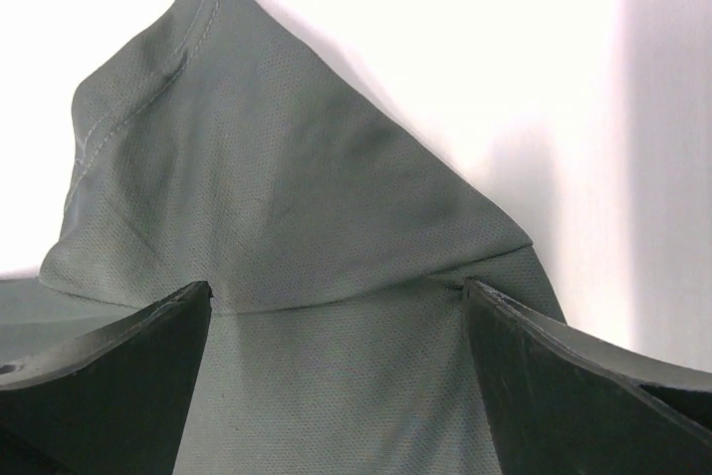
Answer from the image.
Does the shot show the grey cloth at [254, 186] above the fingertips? Yes.
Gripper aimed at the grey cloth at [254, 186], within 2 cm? No.
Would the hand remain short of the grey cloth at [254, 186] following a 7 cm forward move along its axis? No.
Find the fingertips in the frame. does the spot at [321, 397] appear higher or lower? Lower.
